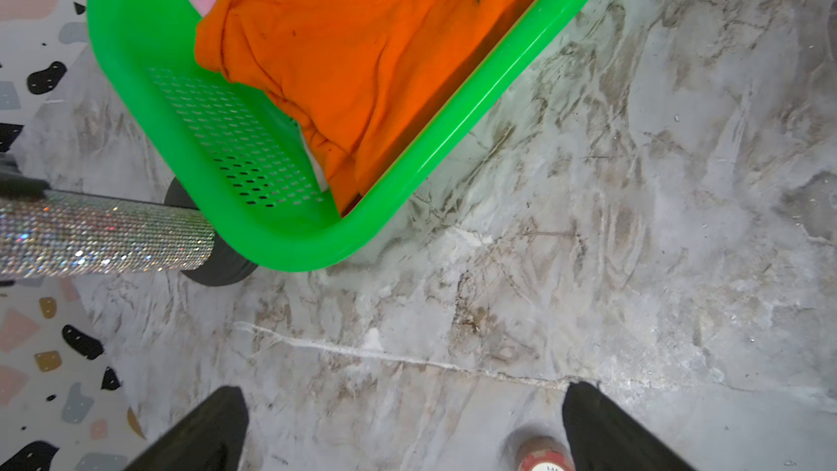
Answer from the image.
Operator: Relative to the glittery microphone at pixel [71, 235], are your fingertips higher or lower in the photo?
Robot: In the photo, the fingertips appear lower than the glittery microphone at pixel [71, 235].
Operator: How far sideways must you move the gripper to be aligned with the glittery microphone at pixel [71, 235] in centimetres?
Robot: For the glittery microphone at pixel [71, 235]: 15.3 centimeters to the left.
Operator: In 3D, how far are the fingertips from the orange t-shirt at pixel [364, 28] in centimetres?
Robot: It's 21.3 centimeters.
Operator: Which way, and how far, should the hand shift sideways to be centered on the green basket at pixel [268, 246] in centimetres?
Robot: Should be 7.5 centimeters to the left.
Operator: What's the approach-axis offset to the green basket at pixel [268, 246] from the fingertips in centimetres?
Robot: 8.8 centimeters forward.
